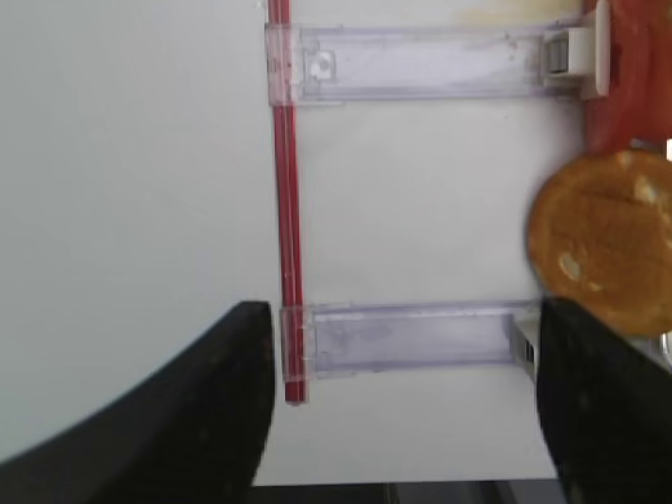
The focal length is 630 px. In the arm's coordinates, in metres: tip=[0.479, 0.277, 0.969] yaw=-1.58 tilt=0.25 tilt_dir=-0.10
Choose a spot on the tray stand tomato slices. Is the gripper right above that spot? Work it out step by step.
Tray stand tomato slices: pixel (646, 36)
Going straight down, the gripper lands at: (392, 205)
Gap right in the image ≈ 0.102 m
Gap up in the image ≈ 0.075 m
Image right, in the arm's axes = (cos(yaw), sin(yaw)) = (cos(-1.58), sin(-1.58)) = (-0.009, -1.000)
Image up, in the arm's axes = (-sin(yaw), cos(yaw)) = (1.000, -0.009)
Move = gap right × image right + gap up × image up = 0.102 × (-0.009, -1.000) + 0.075 × (1.000, -0.009) = (0.074, -0.103) m
Goal = tip + move = (0.479, 0.277) + (0.074, -0.103) = (0.553, 0.174) m
Length of the move = √(0.074² + (-0.103)²) = 0.127 m
Lined up (within 0.02 m)? 0.127 ≥ 0.02, so no
